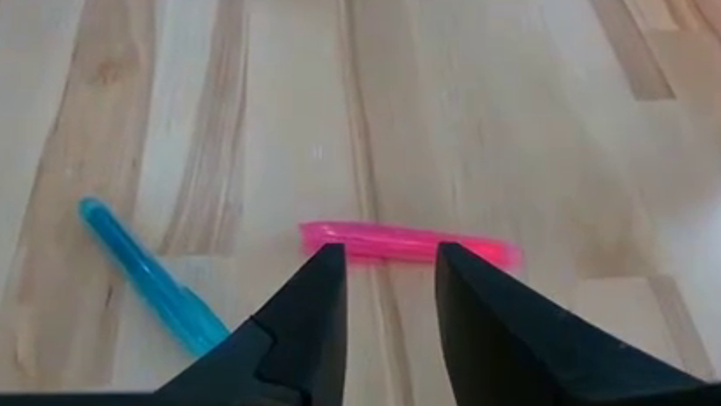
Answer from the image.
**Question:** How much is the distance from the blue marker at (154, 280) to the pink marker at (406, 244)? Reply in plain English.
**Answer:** Measured in 3D, the distance from the blue marker at (154, 280) to the pink marker at (406, 244) is 3.8 inches.

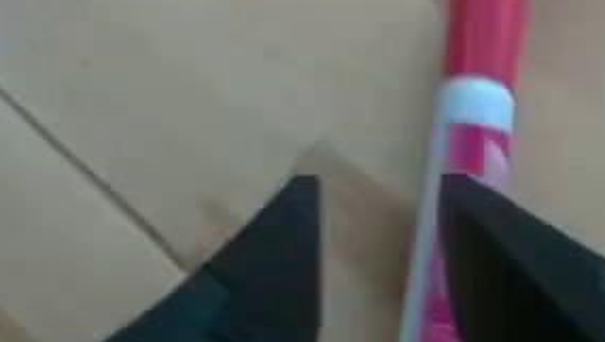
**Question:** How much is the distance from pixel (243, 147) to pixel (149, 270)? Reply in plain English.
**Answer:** Measured in 3D, the distance from pixel (243, 147) to pixel (149, 270) is 1.4 inches.

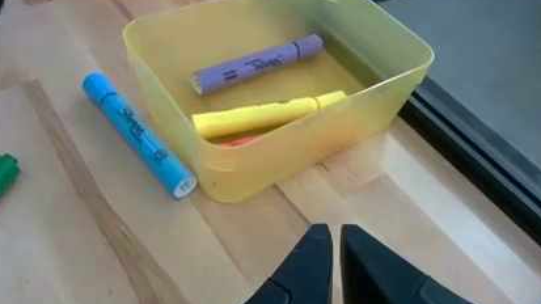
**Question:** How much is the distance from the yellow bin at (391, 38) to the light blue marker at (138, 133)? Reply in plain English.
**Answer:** Measured in 3D, the distance from the yellow bin at (391, 38) to the light blue marker at (138, 133) is 7.8 inches.

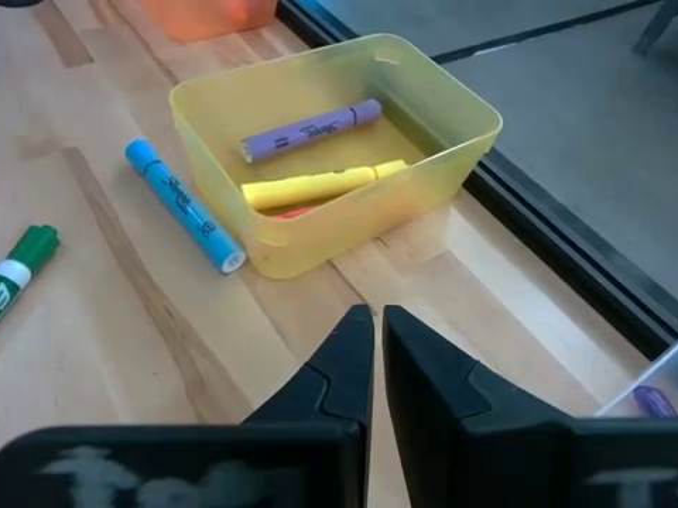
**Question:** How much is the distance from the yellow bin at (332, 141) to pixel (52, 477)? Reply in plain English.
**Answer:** Measured in 3D, the distance from the yellow bin at (332, 141) to pixel (52, 477) is 13.5 inches.

